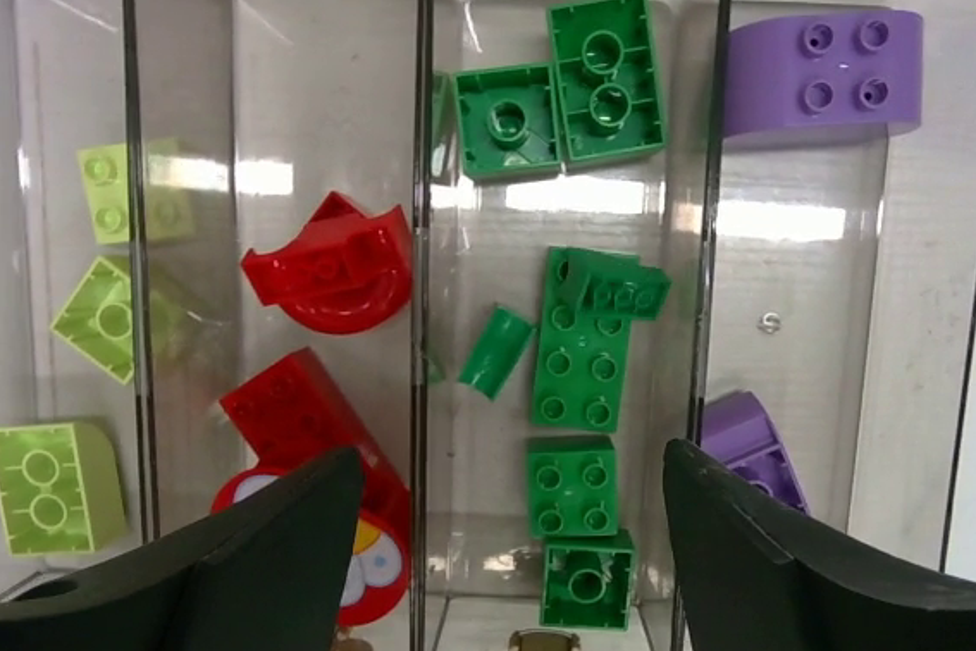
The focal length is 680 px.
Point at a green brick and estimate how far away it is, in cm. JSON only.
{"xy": [59, 495], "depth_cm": 23.8}
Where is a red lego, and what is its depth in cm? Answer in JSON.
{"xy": [343, 278], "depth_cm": 20.7}
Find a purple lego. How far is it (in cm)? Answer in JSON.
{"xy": [816, 80], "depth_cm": 19.7}
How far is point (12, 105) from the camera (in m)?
0.239
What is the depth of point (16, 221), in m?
0.245
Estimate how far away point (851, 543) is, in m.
0.089
